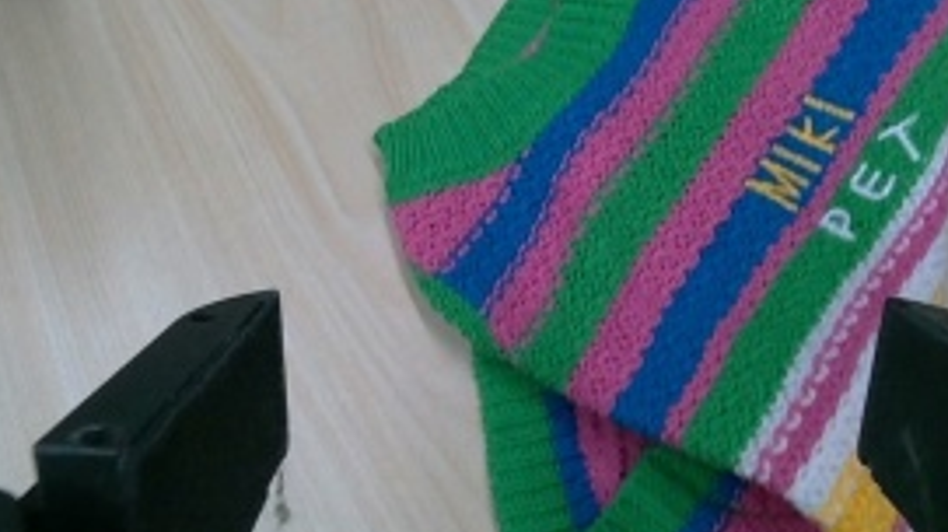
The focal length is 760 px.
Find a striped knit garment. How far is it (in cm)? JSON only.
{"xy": [673, 166], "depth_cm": 20.1}
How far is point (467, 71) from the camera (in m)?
0.228
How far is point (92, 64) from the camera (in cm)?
24.8
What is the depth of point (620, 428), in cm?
18.6
